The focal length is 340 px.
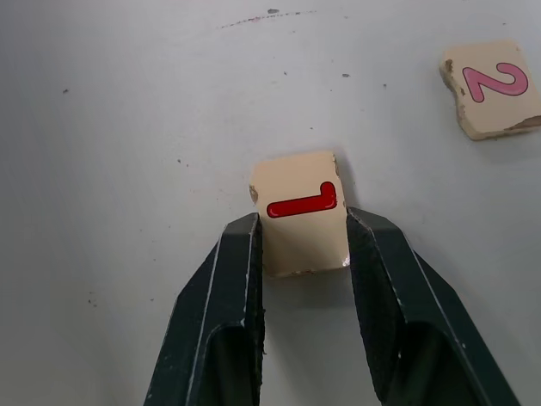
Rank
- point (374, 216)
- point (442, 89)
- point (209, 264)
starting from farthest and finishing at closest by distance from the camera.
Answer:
1. point (442, 89)
2. point (374, 216)
3. point (209, 264)

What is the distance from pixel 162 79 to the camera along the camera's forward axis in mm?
118

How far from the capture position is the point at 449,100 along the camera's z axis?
0.11 meters

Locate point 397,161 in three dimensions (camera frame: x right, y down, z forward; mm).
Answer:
(42, -14, 109)

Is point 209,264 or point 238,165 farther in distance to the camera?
point 238,165

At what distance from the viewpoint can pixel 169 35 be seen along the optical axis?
0.12 metres

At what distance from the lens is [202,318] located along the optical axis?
0.200 ft

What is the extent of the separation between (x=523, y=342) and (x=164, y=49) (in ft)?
0.48

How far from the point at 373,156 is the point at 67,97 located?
0.351 feet

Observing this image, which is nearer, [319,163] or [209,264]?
[209,264]

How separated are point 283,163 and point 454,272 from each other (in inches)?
2.37

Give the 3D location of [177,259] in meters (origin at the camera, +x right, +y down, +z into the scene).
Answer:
(-0.027, 0.017, 0.099)

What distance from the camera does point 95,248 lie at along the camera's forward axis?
100 millimetres

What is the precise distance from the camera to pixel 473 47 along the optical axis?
0.12m

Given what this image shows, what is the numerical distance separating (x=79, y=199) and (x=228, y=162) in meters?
0.05

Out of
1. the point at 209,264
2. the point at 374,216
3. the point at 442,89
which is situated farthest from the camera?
the point at 442,89

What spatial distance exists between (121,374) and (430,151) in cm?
11.4

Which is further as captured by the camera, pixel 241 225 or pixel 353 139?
pixel 353 139

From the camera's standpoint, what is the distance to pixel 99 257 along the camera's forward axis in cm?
9.9

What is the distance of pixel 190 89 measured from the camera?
4.59 inches

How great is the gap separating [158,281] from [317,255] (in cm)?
4.7

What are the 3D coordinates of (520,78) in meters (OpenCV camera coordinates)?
(0.087, -0.043, 0.113)

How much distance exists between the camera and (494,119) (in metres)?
0.11
